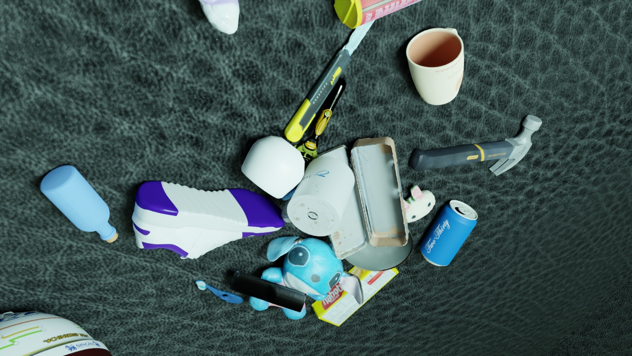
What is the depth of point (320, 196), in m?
0.682
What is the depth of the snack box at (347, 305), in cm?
105.3
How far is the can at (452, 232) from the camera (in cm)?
105.0
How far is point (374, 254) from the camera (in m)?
0.891
